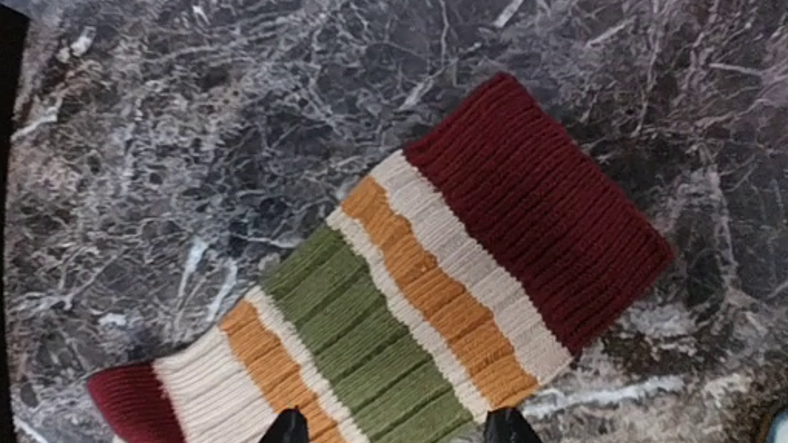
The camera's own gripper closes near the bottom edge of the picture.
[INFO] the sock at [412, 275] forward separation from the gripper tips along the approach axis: 0.06m.
